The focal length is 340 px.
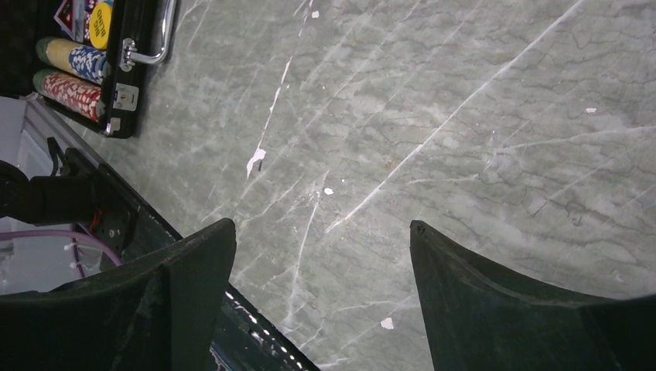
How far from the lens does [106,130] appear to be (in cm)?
37.9

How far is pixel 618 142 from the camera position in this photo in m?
0.171

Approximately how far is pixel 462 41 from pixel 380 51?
56 millimetres

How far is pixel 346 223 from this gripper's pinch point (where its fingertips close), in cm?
10.9

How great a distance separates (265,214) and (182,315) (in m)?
0.202

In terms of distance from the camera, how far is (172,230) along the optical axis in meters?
0.375

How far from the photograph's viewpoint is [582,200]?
18.0 centimetres

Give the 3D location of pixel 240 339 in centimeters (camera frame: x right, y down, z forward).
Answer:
(-8.8, 14.8, 31.7)

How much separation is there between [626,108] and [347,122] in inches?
6.42

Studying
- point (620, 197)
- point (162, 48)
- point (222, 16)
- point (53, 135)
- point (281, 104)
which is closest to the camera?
point (620, 197)

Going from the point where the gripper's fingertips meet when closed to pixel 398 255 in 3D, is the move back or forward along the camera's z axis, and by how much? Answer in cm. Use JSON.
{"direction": "forward", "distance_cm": 8.6}

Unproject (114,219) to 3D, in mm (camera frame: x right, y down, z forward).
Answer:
(-276, 44, 420)

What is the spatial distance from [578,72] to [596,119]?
1.08 inches

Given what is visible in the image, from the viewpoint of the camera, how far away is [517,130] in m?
0.195

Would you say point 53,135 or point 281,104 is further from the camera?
point 53,135

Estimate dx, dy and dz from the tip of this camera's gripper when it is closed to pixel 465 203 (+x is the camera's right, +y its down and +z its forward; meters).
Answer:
(0.088, -0.006, 0.062)

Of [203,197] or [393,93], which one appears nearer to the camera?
[393,93]

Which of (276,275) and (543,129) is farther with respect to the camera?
(276,275)

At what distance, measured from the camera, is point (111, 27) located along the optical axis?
35.7cm

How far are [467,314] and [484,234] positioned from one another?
0.137 meters

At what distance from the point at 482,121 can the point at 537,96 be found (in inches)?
1.24

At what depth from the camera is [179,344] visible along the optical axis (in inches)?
3.80

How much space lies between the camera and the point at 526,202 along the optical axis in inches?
7.62

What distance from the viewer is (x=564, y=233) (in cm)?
18.4

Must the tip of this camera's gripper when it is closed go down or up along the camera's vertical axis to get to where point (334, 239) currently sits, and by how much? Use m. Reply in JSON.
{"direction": "down", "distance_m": 0.024}

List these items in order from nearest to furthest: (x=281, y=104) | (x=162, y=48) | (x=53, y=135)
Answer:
(x=281, y=104), (x=162, y=48), (x=53, y=135)

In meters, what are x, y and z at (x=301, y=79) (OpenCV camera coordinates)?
(-0.027, -0.086, 0.277)
